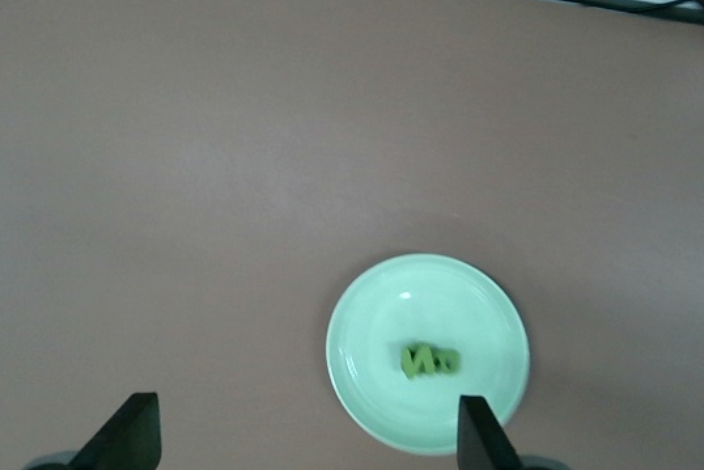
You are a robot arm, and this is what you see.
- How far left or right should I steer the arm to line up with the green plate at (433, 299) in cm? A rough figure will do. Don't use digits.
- Right: eleven centimetres
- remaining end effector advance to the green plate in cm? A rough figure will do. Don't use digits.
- Thirty-six centimetres
